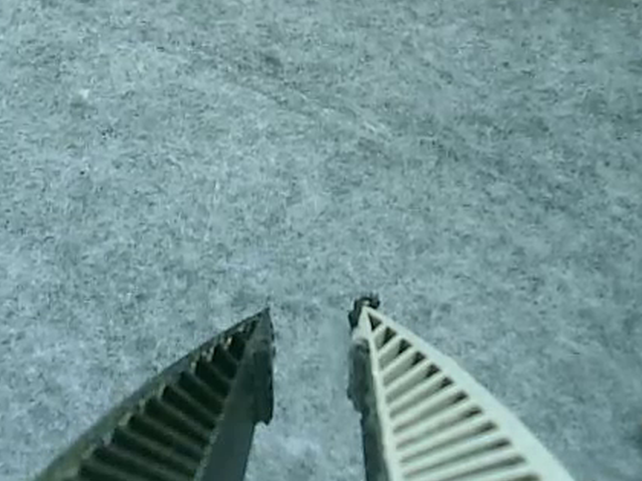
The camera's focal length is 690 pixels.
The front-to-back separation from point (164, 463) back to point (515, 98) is 12.2cm.
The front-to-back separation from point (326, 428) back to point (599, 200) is 3.0cm.
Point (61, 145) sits 20.5cm from the camera.
